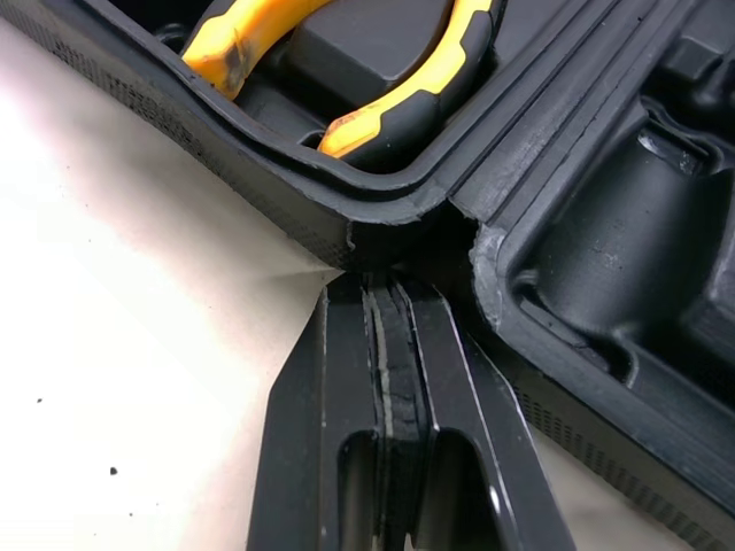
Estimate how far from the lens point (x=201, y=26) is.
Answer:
8.5 centimeters
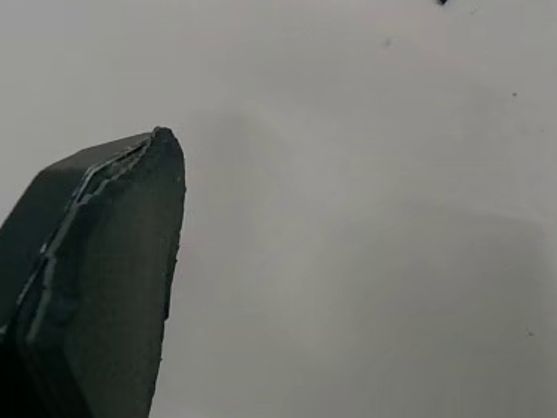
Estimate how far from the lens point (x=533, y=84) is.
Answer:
11.9 centimeters
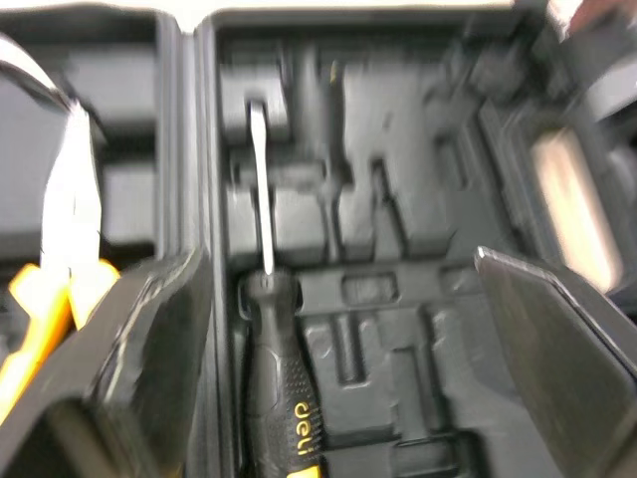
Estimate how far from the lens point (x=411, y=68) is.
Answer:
18.7 centimeters
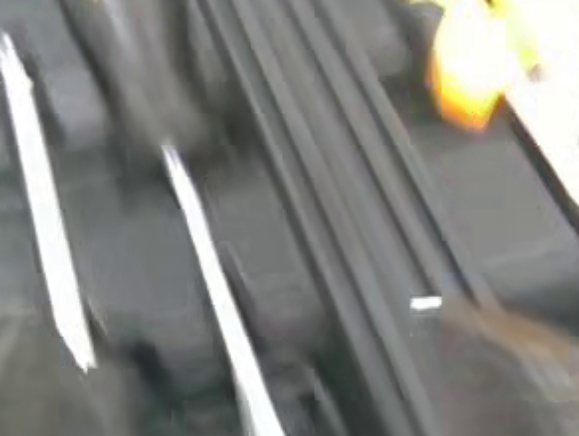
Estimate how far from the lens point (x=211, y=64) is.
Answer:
16.6 centimeters
